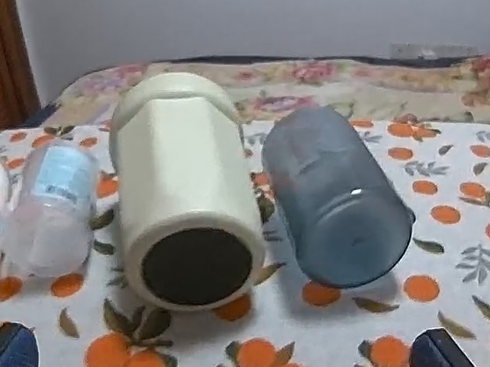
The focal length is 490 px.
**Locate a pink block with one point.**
not visible

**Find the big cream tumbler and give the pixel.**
<186, 192>

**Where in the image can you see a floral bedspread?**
<395, 81>

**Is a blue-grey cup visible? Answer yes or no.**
yes

